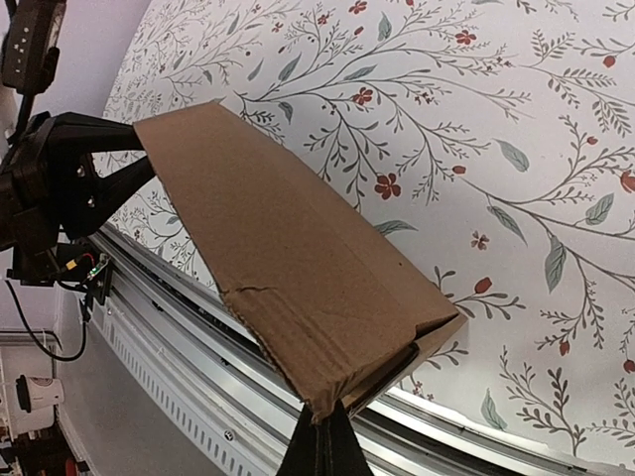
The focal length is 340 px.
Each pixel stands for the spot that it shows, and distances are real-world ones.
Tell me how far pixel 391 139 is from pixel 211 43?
29.1 cm

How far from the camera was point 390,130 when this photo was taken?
21.9 cm

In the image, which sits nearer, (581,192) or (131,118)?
(581,192)

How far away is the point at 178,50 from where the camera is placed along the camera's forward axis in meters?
0.413

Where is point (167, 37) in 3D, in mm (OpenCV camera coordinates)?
(-247, -324, 447)

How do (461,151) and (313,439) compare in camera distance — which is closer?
(313,439)

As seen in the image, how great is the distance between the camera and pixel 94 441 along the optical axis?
18.09 inches

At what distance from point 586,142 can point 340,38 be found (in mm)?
205

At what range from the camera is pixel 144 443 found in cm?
35.0

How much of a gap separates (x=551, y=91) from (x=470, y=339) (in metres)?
0.159

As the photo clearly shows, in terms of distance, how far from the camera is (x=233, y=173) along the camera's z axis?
0.478 ft

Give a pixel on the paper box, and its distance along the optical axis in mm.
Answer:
(289, 269), 107 mm

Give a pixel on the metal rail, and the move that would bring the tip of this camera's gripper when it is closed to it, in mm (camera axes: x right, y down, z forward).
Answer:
(197, 348), offset (-119, 56, 209)

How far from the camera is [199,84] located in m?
0.358

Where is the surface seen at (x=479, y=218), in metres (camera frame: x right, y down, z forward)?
(0.094, -0.010, 0.182)

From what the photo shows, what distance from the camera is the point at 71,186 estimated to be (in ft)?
0.496

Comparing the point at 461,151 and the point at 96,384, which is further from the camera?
the point at 96,384

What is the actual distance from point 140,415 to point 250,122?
383 millimetres

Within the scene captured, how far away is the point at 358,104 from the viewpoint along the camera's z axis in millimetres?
236
